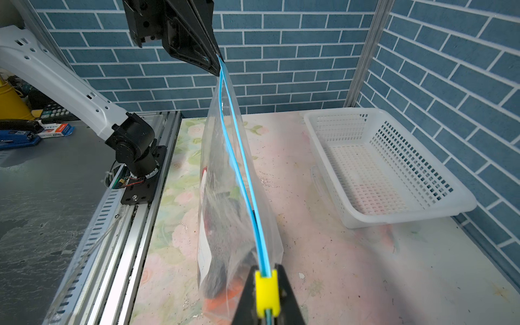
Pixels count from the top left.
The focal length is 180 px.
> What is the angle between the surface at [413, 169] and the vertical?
12 deg
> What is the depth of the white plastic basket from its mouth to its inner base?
96mm
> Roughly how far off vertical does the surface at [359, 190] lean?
88 deg
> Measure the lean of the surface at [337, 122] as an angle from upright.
15 deg
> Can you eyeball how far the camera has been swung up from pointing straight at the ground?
46 deg
